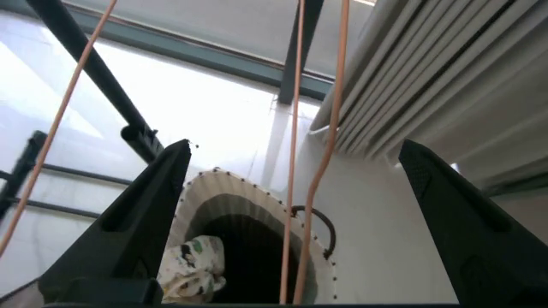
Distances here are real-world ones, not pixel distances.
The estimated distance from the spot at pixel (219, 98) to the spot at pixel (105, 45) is 0.538 meters.
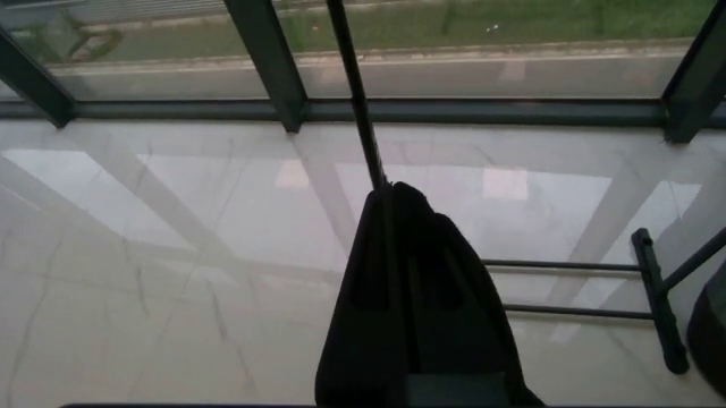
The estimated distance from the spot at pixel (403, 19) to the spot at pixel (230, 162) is 0.849 meters.
